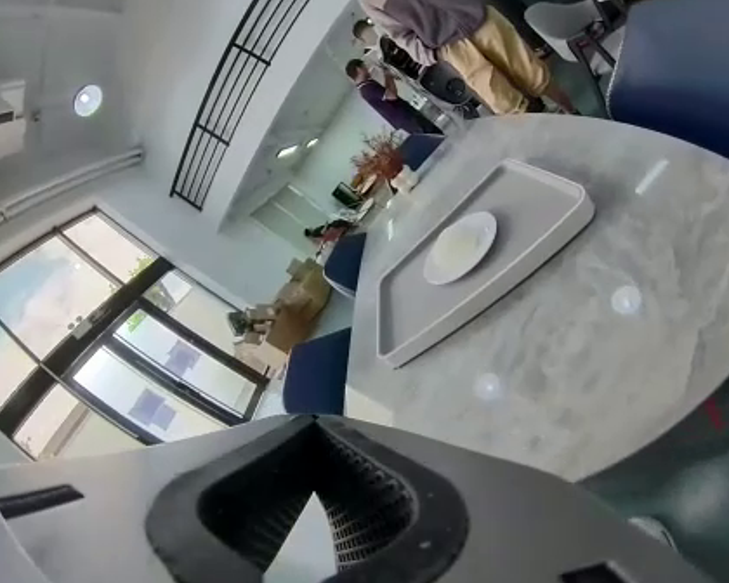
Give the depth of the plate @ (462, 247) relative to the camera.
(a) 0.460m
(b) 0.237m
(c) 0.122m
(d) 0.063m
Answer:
a
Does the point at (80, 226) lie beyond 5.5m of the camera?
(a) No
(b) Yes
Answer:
a
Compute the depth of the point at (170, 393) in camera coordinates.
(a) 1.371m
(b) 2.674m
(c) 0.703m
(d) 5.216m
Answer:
b
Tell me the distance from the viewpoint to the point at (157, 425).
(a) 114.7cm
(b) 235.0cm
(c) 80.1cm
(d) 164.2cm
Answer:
b
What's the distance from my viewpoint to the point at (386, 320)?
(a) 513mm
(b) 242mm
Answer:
a
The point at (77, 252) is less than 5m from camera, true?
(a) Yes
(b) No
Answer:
a
